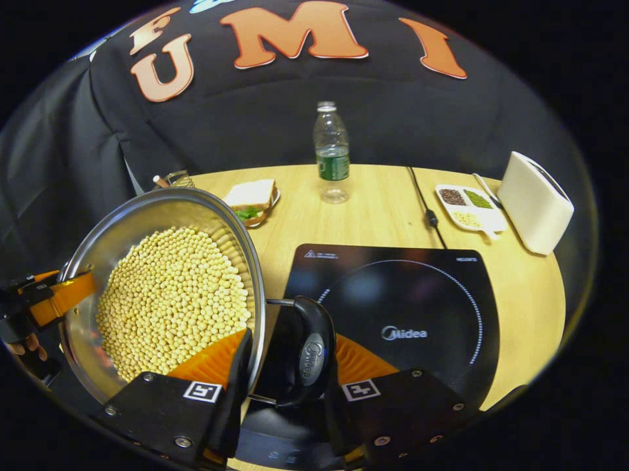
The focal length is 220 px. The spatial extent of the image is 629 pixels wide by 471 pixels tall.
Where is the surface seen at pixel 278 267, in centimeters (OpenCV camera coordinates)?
(-5.7, 5.8, 32.4)

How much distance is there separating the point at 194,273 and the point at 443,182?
1.857 feet

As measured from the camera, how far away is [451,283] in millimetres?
214

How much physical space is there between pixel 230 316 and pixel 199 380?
0.309ft

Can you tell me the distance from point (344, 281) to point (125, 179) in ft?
3.07

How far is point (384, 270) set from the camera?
244mm

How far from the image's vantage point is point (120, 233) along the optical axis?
172mm

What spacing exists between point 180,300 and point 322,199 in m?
0.35

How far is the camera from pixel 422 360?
6.06 inches

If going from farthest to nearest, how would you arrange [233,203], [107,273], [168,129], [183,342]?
1. [168,129]
2. [233,203]
3. [107,273]
4. [183,342]

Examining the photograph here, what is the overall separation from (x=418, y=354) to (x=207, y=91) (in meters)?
0.77

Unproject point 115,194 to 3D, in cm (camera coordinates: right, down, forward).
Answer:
(-79.8, -20.4, 55.0)

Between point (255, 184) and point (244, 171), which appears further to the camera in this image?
point (244, 171)

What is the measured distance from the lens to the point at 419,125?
1.449ft

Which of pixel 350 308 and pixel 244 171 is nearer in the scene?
pixel 350 308

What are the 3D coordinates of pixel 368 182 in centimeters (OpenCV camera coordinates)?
(13.5, -14.4, 48.6)

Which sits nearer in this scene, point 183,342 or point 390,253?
point 183,342

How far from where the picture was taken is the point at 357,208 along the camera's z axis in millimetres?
416

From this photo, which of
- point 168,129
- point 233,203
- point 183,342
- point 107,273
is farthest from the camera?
point 168,129

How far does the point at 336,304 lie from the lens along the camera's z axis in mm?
218

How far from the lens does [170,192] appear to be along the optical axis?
0.18 meters

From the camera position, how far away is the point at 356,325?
0.644 ft

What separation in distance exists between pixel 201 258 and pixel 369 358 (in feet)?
0.61
